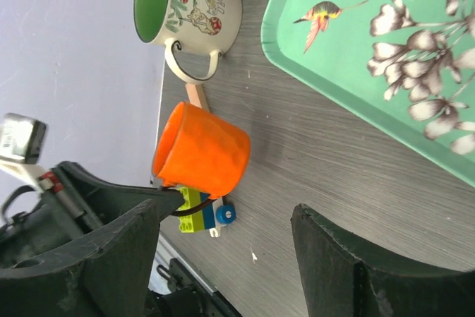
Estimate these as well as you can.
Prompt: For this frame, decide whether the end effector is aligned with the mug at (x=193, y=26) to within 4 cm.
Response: No.

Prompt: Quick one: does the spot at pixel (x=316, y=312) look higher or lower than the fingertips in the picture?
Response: Lower.

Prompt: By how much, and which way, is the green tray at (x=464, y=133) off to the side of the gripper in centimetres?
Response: 17.6 right

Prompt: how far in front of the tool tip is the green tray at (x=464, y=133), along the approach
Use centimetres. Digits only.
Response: 8.3

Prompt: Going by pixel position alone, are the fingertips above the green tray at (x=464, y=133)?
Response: No.

